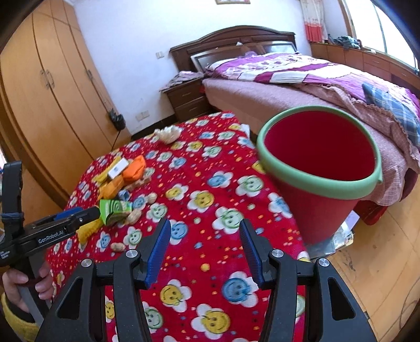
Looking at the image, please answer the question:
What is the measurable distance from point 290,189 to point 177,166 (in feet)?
0.70

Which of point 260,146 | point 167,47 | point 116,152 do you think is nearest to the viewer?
point 260,146

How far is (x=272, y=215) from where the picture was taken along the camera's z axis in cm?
17.8

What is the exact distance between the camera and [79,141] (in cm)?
75.3

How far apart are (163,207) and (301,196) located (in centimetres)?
20.4

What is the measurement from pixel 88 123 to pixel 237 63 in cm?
152.0

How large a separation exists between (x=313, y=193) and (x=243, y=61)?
1.80 meters

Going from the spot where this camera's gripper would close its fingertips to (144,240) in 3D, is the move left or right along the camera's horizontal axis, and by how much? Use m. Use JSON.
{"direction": "left", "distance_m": 0.038}

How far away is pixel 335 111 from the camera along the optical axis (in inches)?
9.73

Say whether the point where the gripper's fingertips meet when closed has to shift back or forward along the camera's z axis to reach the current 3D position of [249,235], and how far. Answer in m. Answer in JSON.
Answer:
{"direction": "back", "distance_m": 0.036}

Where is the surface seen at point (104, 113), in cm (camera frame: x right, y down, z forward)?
(-99.9, -65.6, 126.2)

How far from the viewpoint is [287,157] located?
370 millimetres

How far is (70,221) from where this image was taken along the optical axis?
132mm

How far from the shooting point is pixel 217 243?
0.585 ft

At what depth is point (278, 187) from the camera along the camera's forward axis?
0.22 metres

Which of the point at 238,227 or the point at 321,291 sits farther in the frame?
the point at 238,227

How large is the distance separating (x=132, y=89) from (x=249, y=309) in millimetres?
2174

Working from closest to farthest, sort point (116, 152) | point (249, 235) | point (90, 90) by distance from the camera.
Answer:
point (249, 235), point (116, 152), point (90, 90)

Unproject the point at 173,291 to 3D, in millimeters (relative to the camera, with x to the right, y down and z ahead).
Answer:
(-38, 126, 150)

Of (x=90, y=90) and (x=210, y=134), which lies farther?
(x=90, y=90)

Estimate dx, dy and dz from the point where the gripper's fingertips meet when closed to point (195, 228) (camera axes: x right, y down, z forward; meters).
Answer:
(-0.015, 0.026, 0.074)

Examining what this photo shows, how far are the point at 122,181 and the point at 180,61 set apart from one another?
1.97m

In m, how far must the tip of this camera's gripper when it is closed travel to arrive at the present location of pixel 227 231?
0.07

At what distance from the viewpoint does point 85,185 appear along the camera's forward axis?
0.42m

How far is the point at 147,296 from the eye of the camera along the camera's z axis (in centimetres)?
14.9

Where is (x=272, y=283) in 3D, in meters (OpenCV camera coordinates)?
(0.031, 0.049, 0.061)

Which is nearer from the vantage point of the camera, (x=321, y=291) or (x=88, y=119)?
(x=321, y=291)
